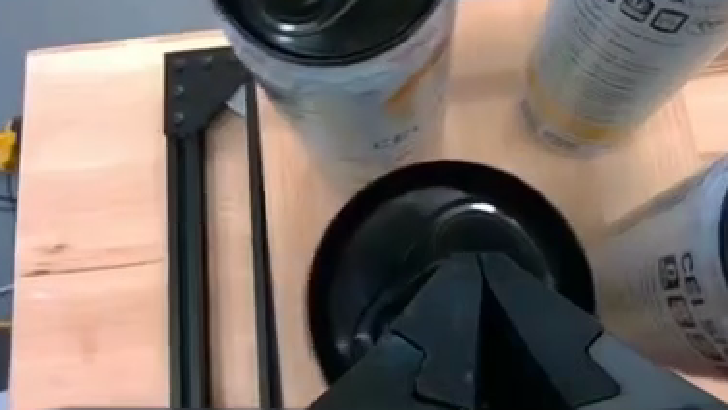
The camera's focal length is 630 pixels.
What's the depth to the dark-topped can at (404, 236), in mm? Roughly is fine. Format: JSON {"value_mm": 122}
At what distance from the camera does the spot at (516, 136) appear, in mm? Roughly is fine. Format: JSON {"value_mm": 277}
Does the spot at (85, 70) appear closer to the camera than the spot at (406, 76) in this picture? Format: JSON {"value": false}
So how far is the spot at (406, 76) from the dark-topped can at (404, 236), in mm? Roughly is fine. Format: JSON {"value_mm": 40}
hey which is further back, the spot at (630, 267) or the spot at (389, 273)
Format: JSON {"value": "spot at (630, 267)"}
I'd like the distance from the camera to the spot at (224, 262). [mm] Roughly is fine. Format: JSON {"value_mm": 433}
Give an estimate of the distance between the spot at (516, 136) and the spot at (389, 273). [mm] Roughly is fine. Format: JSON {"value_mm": 175}
